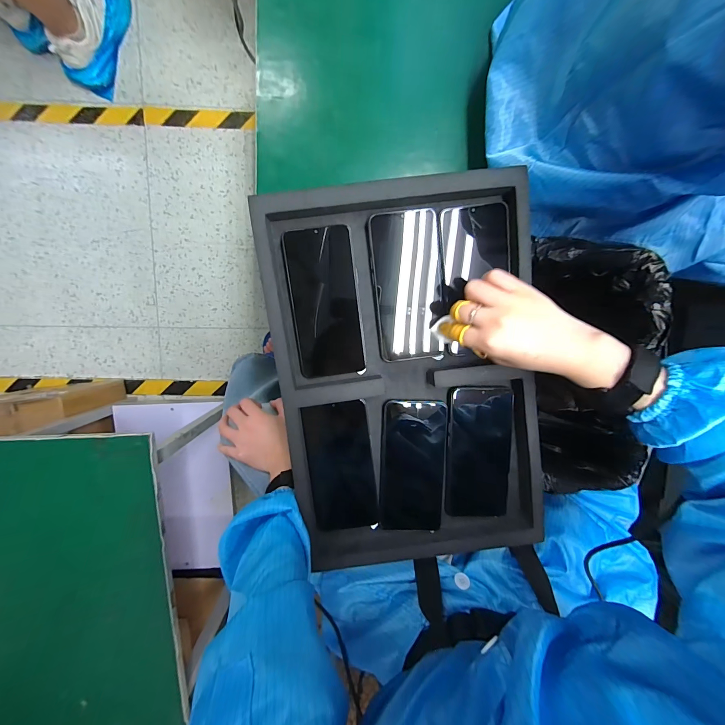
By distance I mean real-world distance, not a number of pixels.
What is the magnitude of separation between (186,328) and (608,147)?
987mm

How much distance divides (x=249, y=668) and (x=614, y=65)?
57.0cm

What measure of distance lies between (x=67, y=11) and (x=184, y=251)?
0.504m

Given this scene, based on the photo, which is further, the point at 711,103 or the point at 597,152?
the point at 597,152

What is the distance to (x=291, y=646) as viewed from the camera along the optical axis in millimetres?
256

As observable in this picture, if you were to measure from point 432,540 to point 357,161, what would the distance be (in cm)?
50.8

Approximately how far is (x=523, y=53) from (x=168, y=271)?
0.923m

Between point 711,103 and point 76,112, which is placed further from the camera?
point 76,112

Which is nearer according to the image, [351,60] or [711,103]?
[711,103]

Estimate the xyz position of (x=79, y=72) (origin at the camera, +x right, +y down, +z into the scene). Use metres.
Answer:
(-0.704, -0.721, 0.797)

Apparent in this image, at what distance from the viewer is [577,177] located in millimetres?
342

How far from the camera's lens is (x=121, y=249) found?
0.898 meters

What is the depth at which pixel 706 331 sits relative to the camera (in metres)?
0.843

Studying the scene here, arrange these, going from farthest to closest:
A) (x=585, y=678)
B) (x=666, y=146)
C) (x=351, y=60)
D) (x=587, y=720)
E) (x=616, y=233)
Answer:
(x=351, y=60)
(x=616, y=233)
(x=666, y=146)
(x=585, y=678)
(x=587, y=720)

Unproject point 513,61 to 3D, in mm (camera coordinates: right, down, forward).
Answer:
(173, -345, 367)

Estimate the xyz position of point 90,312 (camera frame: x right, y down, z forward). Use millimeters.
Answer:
(-779, -142, 917)

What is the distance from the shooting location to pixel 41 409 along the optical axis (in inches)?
29.58

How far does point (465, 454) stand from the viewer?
1.872 feet

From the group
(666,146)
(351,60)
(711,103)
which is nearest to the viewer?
(711,103)

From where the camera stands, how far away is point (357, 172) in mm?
437

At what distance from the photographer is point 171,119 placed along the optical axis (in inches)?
34.13

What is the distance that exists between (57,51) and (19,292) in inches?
23.86

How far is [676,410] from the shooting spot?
251 mm
